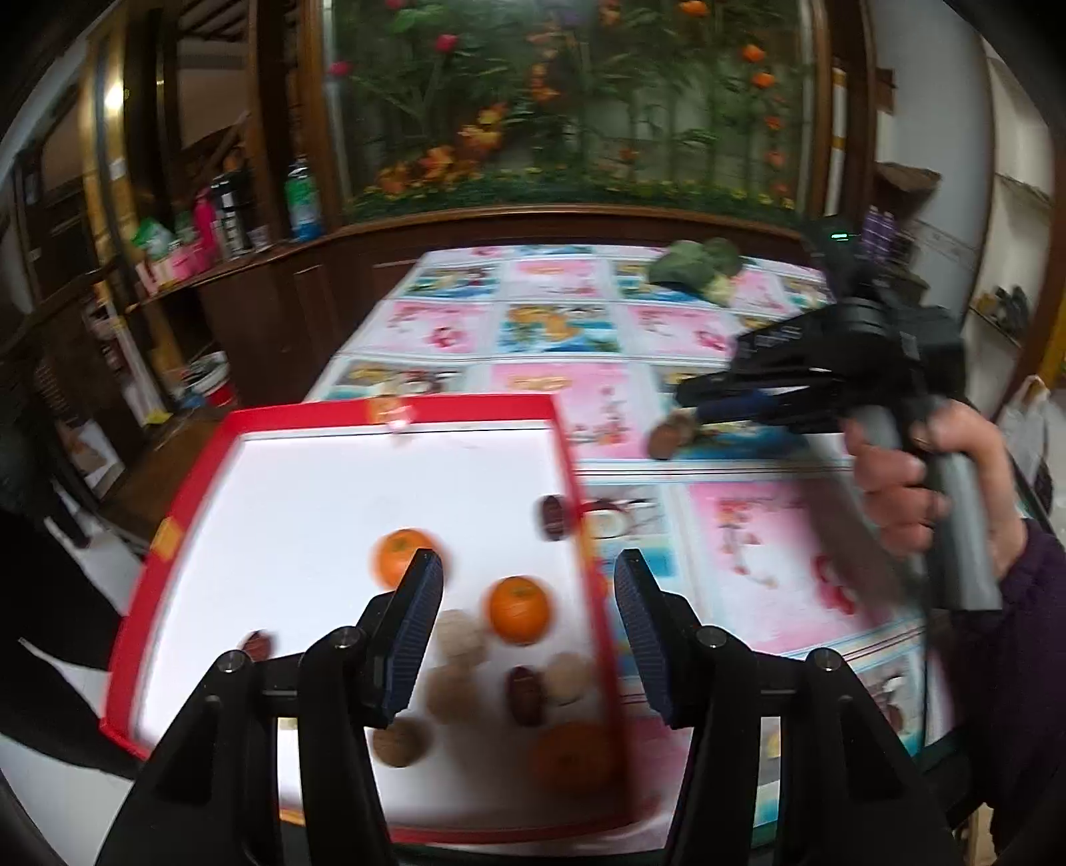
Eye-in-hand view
### Give me the width of the orange fruit near (520, 605), please. Measure in millimeters.
~28 mm

### Where along the depth axis is the orange fruit near (520, 605), counting from the camera (millimeters)?
~167 mm

### What is the depth value of the small dark brown round fruit near (524, 683) (millimeters)?
~149 mm

